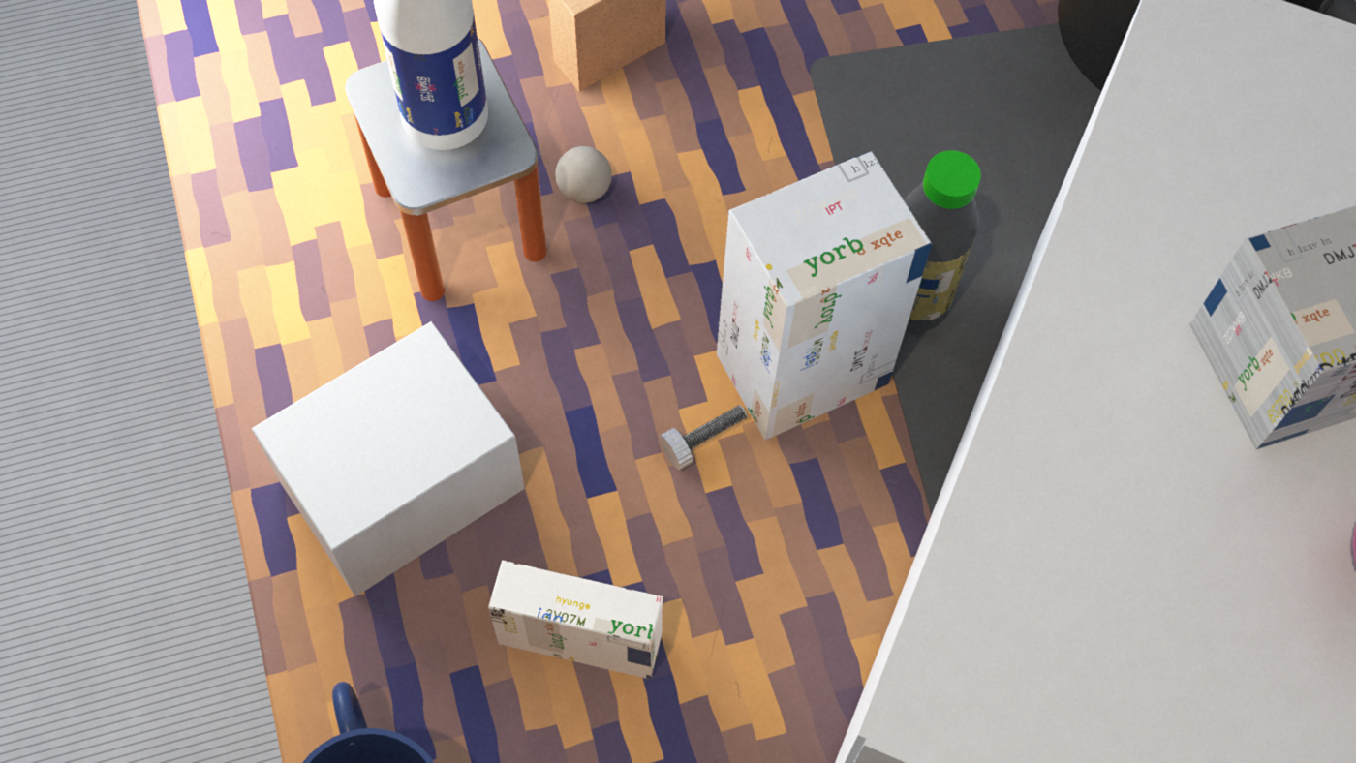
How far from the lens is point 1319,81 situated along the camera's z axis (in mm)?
781

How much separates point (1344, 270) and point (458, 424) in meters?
0.469

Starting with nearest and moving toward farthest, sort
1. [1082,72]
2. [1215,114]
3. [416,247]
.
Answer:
[1215,114] → [416,247] → [1082,72]

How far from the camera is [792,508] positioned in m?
0.971

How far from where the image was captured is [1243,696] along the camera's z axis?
650 millimetres

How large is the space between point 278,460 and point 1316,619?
1.750 ft

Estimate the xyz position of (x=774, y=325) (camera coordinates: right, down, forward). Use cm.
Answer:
(5.1, -3.0, 87.1)

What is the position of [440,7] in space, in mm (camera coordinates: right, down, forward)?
(-123, -193, 841)

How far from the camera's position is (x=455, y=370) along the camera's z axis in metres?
0.919

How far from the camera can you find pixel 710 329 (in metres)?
1.022

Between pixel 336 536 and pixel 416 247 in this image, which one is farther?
pixel 416 247

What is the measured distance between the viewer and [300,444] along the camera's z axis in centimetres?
89.8

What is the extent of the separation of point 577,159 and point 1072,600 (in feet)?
1.601

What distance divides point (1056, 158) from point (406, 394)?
0.463m

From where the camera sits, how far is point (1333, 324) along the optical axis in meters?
0.637

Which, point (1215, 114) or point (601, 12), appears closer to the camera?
point (1215, 114)

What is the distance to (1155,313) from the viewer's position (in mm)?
724
